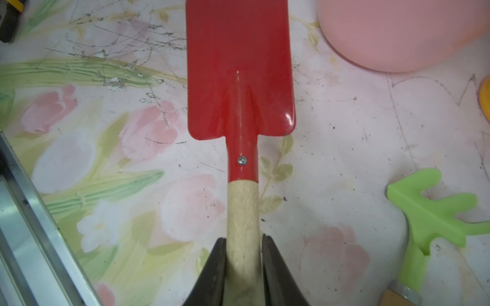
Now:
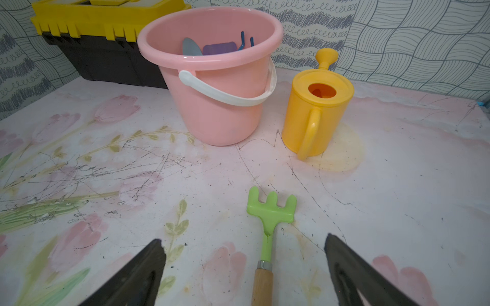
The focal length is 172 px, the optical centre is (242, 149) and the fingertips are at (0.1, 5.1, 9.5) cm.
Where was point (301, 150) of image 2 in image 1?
out of view
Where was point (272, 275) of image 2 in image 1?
out of view
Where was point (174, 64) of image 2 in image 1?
out of view
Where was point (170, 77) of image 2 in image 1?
out of view
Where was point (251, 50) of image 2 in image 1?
out of view
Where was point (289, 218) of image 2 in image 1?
[457, 238]
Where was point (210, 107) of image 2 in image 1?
out of view
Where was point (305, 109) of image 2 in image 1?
out of view
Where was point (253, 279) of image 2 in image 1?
[378, 297]
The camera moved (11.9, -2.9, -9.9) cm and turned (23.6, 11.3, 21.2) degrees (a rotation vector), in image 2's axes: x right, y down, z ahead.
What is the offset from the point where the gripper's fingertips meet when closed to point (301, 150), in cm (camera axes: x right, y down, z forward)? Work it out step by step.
Same point in image 1: out of view, so can't triangulate
Depth ≈ 28.5 cm
Right of the camera = (x - centre x) * depth / focal length = (301 - 242) * 28.5 / 172 = 9.8 cm
Down from the camera = (y - centre y) * depth / focal length = (150 - 149) * 28.5 / 172 = 0.2 cm
From the fingertips = (right, down, depth) - fingertips = (9.8, 0.2, 28.5) - (0.1, 5.1, 9.5) = (9.7, -4.9, 19.0) cm
Between the fingers? no
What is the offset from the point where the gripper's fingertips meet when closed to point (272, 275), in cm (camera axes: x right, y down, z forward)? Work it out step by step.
Same point in image 1: out of view, so can't triangulate
Depth ≈ 20.8 cm
Right of the camera ≈ 3.7 cm
Down from the camera ≈ 14.2 cm
From the fingertips = (right, down, depth) - fingertips = (3.7, 14.2, 20.8) - (0.1, 5.1, 9.5) = (3.6, 9.1, 11.3) cm
Between the fingers? no
